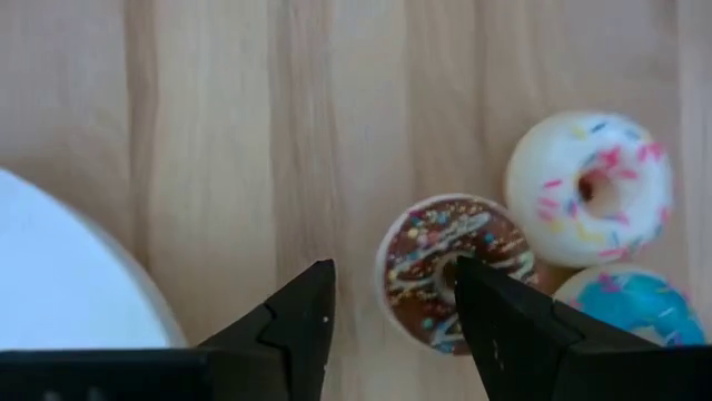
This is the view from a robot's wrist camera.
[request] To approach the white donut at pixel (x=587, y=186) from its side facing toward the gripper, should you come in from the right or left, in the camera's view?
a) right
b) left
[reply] b)
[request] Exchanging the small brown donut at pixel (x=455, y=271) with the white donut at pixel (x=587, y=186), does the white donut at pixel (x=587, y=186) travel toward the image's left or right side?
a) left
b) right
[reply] a)
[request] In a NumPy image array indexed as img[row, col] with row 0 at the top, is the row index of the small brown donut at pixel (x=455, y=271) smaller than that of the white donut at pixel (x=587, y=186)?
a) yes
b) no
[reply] b)
